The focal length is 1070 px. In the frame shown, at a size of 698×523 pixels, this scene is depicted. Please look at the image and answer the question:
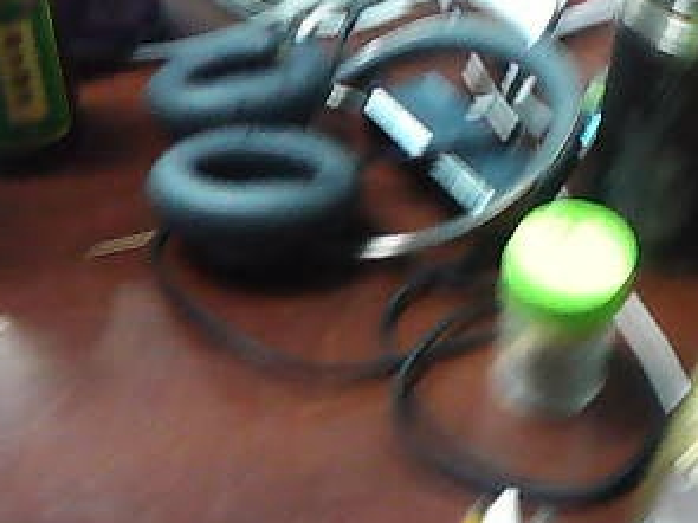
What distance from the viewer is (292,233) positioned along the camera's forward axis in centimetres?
49.1

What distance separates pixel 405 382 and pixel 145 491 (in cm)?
11.4

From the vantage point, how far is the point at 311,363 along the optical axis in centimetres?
48.7

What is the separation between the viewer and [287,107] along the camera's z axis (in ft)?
1.795

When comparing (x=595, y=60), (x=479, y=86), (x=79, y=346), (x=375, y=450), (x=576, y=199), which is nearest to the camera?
(x=375, y=450)

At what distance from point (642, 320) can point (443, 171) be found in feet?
0.406

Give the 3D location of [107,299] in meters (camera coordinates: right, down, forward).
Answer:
(-0.110, 0.017, 0.514)

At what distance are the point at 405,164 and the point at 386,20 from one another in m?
0.149

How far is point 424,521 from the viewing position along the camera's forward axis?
0.430 metres

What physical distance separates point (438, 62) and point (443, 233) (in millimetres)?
153

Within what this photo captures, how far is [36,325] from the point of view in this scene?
502 millimetres

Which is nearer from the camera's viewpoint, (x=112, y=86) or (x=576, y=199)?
(x=576, y=199)

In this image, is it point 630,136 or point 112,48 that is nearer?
point 630,136

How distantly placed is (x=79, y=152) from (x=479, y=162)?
0.215 metres

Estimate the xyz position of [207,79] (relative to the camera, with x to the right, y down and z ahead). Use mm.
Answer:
(-73, -95, 563)

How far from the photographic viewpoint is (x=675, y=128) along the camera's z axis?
0.470m

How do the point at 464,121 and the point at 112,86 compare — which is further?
the point at 112,86

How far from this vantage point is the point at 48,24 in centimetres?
53.1

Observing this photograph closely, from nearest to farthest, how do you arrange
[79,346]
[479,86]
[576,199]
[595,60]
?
[79,346] < [576,199] < [479,86] < [595,60]

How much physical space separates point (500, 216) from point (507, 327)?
0.274ft

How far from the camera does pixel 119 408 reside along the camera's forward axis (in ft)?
1.540

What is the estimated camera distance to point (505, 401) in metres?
0.471

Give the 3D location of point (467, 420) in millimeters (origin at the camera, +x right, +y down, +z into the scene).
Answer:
(51, 68, 464)
